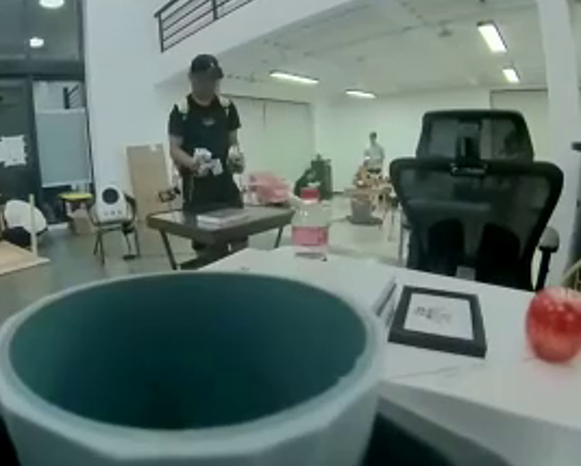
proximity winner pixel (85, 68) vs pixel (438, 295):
pixel (438, 295)
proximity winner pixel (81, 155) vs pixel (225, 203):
pixel (225, 203)
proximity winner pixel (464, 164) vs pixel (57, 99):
pixel (464, 164)
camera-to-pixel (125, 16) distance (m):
4.35
